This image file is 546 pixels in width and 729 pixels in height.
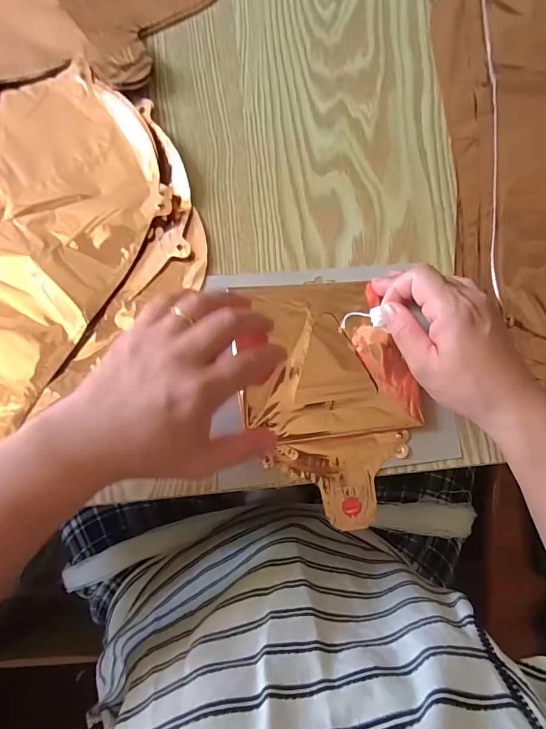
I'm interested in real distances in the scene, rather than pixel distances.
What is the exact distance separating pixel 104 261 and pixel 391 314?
219 millimetres

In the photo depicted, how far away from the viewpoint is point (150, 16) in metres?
0.403

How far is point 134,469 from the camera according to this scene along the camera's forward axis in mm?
251

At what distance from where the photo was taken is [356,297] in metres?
0.353

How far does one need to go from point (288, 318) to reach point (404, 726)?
268 mm

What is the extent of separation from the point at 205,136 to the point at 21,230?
6.18 inches

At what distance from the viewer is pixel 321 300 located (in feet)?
1.134

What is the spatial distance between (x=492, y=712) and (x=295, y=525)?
0.763 feet

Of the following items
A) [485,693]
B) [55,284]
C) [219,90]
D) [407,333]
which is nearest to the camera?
[485,693]

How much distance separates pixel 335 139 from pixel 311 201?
0.059 metres

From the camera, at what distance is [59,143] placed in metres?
0.373

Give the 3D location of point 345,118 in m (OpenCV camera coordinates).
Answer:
(0.065, -0.201, 0.389)

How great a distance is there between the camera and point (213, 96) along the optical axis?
39.2cm

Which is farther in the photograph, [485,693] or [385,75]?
[385,75]

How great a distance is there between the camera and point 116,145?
372 mm

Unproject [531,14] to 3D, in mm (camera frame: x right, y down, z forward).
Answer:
(234, -306, 406)

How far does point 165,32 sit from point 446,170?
25.4 centimetres

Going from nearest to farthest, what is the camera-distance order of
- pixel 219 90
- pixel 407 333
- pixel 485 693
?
pixel 485 693 < pixel 407 333 < pixel 219 90

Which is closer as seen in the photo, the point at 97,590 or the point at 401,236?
the point at 401,236

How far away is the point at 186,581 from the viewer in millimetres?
391

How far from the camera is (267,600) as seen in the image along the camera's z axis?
292 mm

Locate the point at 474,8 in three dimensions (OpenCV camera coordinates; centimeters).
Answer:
(18.3, -31.0, 41.1)
